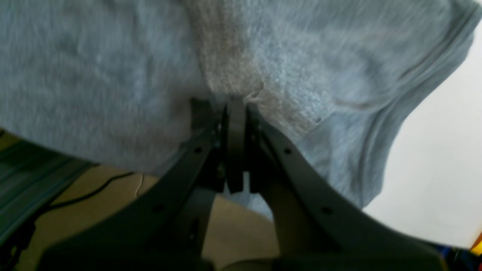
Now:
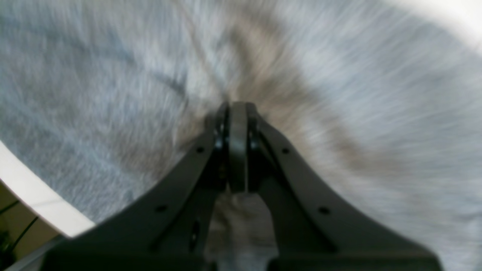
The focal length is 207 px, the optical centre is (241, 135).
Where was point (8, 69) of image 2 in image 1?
out of view
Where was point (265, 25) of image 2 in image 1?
out of view
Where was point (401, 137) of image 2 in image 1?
out of view
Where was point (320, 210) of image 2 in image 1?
on the gripper
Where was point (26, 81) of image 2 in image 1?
out of view
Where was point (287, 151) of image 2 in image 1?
on the gripper
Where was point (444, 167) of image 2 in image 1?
out of view
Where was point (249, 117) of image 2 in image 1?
on the gripper
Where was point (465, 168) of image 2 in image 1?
out of view
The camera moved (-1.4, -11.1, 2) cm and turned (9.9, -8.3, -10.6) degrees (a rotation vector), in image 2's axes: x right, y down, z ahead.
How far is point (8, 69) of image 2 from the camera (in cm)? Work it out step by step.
Match in image 1: out of view, so can't triangulate
Depth ≈ 15.6 cm
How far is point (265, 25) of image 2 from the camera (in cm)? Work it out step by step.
Match in image 1: out of view, so can't triangulate
Depth ≈ 12.2 cm
